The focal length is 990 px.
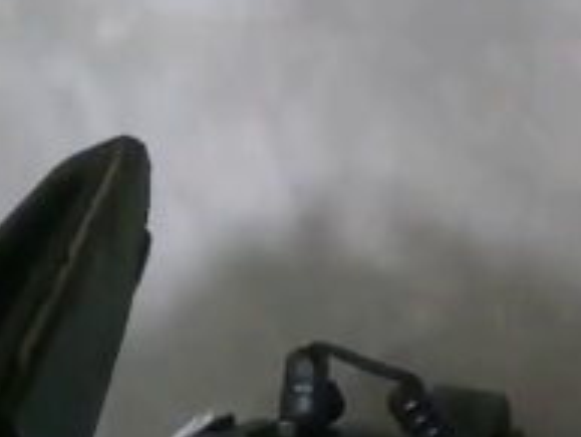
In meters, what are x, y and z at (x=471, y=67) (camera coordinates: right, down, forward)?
(0.140, -0.116, 0.738)

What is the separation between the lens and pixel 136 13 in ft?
2.857

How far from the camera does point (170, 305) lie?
0.846m

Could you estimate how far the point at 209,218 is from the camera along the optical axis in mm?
833

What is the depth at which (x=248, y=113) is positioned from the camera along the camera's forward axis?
2.706 ft

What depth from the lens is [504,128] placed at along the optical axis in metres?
0.726

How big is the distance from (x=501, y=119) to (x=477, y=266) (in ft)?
0.374

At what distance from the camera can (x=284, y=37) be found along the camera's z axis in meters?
0.812

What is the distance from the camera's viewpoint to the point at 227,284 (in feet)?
2.706

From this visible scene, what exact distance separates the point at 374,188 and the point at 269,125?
0.107 meters

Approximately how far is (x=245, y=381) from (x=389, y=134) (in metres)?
0.234

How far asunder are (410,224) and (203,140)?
200 mm

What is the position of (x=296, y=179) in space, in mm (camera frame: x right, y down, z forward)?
(8, -32, 798)

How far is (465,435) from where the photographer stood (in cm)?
50.5

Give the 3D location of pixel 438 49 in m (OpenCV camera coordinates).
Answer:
(0.116, -0.132, 0.750)

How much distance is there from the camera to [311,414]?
0.560m
